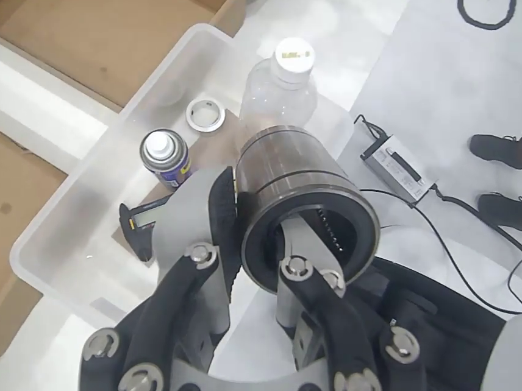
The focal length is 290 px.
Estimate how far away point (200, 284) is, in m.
0.087
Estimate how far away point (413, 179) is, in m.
1.074
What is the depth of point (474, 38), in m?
1.276
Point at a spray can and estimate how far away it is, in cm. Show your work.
Location: (164, 150)
Opposite edges: (152, 171), (184, 139)
Size in pixels = √((184 − 152)² + (171 − 139)²) = 45 px
Actual size ≈ 4.1 cm
Distance = focal length × actual size ÷ size in pixels = 290 × 4.1 ÷ 45 = 26.4 cm
